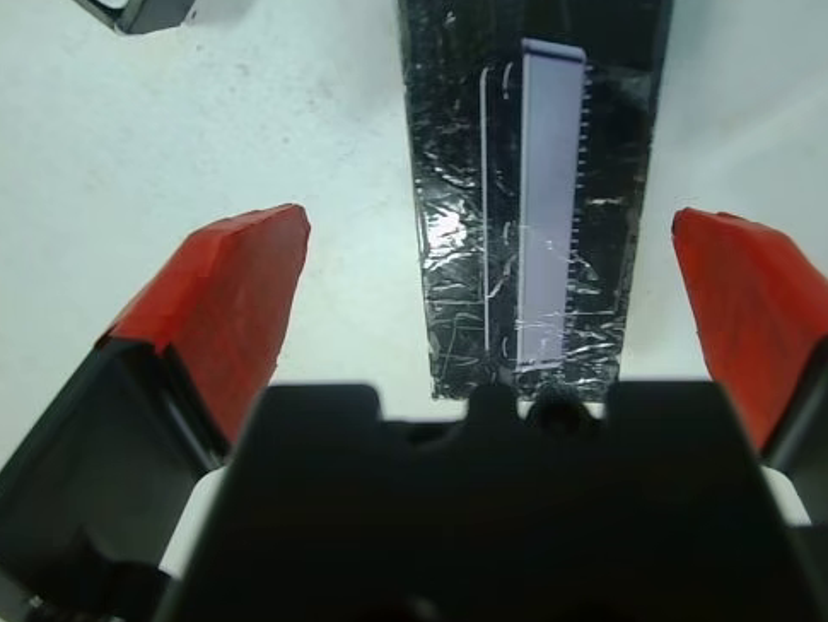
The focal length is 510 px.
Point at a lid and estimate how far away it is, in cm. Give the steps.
Location: (533, 173)
Opposite edges: (413, 172), (644, 186)
Apparent size = √((644 - 413)² + (186 - 172)²) = 231 px
Actual size ≈ 5.8 cm
Depth = focal length · actual size / apparent size = 510 · 5.8 / 231 = 12.8 cm
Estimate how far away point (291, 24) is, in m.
0.139
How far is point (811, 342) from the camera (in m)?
0.075
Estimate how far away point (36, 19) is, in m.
0.143
